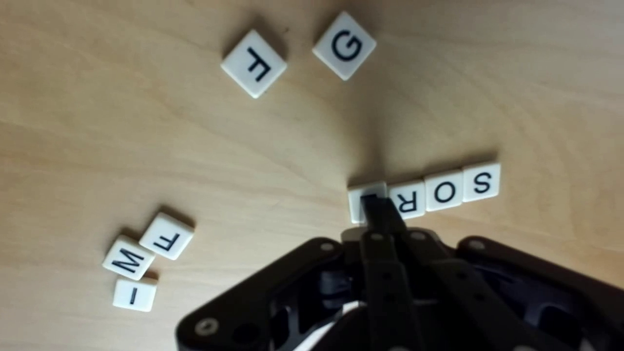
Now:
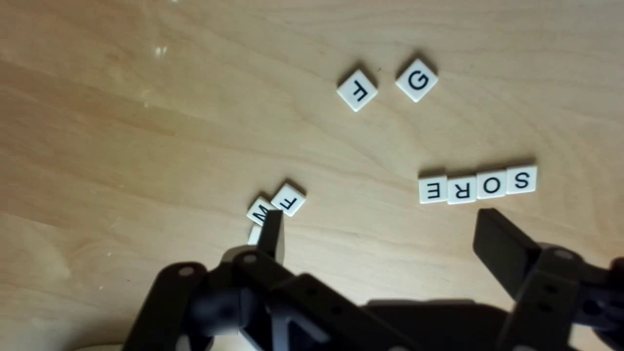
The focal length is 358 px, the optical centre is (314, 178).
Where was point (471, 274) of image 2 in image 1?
hidden
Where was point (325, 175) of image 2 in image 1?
[221, 196]
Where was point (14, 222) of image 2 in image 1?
out of view
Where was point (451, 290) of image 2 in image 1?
hidden
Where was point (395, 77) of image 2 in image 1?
[311, 41]
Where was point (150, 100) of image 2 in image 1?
out of view
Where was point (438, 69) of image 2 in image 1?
[375, 29]
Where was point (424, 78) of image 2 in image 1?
[355, 42]
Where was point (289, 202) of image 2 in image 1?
[169, 240]
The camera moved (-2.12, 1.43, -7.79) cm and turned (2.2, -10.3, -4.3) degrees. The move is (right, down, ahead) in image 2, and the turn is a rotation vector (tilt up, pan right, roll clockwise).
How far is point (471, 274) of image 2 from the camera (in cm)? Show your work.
Match in image 1: hidden, so can't triangulate
Estimated depth ≈ 26.9 cm
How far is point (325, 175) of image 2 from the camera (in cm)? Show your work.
Match in image 1: (221, 196)
Lens distortion: small
With the camera's turn undone = (221, 196) rotated by (-2.2, 10.3, 4.3) degrees = (286, 205)
Shift in x = 286 - 325 = -39 px
Pixels from centre = 286 - 314 = -28 px
Depth = (focal length × move right - pixels from centre × move ahead) / shift = (358 × (-2.12) - (-28) × (-7.79)) / (-39) = (-758.96 - 218.12) / (-39) = -977.08 / (-39) = 25.1 cm
